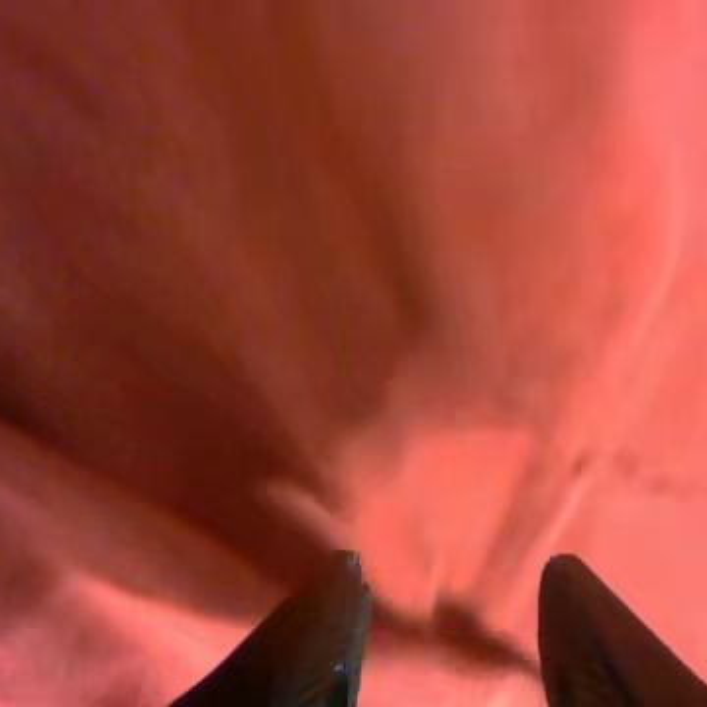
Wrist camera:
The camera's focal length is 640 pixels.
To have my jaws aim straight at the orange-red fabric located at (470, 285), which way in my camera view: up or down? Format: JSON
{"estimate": "up"}

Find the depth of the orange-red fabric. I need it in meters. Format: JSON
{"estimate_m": 0.118}

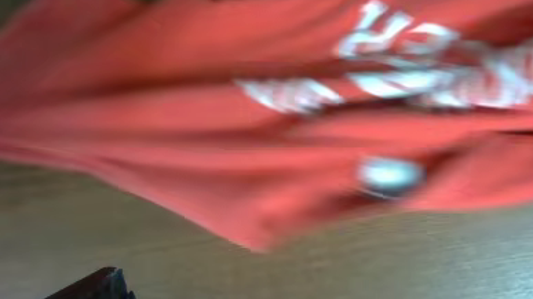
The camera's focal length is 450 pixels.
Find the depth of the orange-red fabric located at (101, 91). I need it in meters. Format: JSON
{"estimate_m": 0.350}

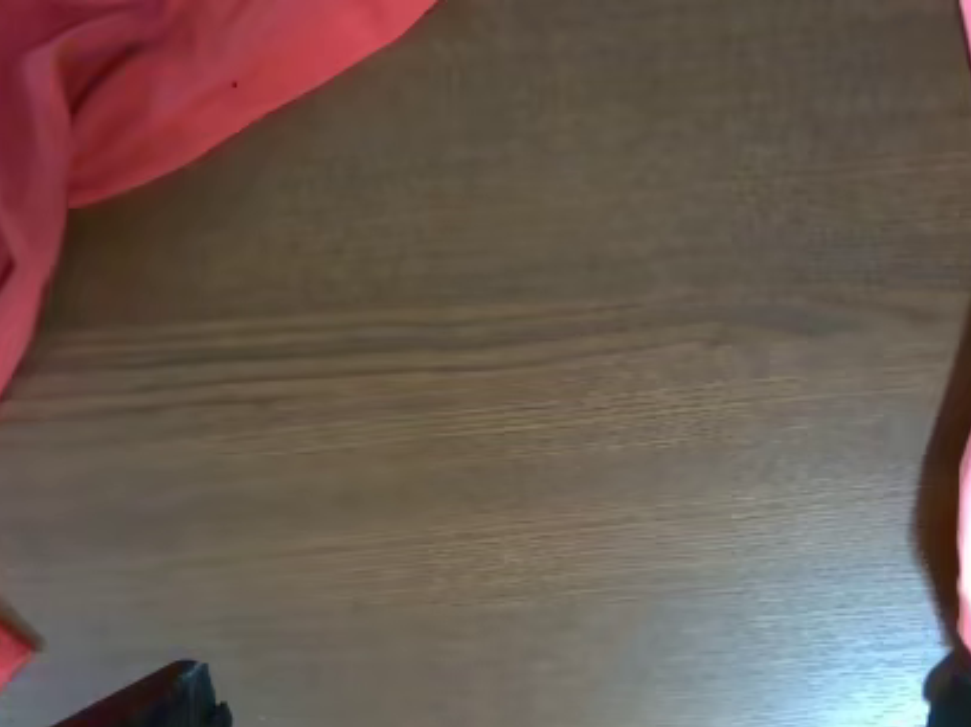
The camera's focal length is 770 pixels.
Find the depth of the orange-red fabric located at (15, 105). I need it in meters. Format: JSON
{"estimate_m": 0.327}

